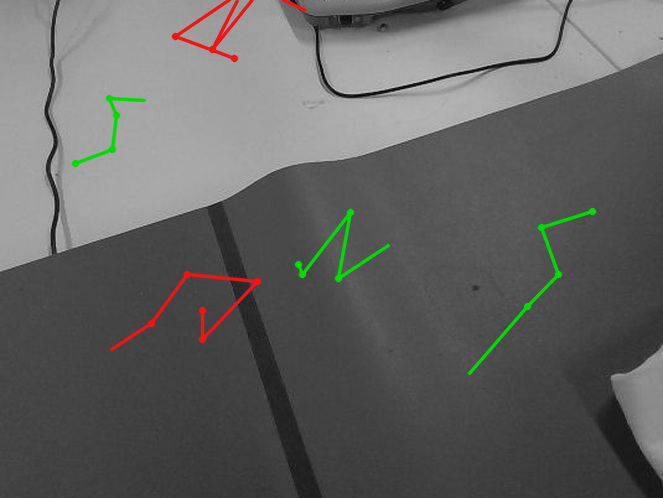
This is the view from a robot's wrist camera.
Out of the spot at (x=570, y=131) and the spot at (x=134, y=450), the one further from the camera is the spot at (x=570, y=131).
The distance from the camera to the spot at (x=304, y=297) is 0.320 meters.
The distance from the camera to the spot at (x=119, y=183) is 0.520 meters.
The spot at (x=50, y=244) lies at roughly 0.487 meters from the camera.
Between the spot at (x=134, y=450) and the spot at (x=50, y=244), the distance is 0.270 meters.
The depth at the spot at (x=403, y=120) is 0.541 meters.
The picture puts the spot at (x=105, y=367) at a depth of 0.306 meters.
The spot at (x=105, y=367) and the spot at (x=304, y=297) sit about 0.111 meters from each other.
